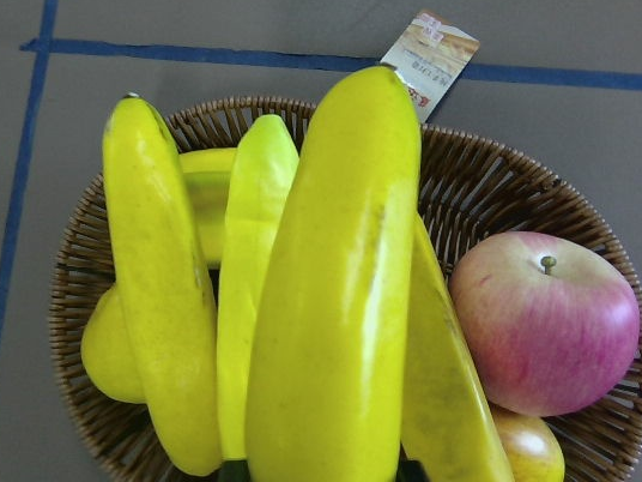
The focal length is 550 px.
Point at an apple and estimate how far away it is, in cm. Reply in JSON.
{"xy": [546, 321], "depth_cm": 24.2}
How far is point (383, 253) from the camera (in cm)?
13.4
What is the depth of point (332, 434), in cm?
12.3
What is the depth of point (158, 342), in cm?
22.0
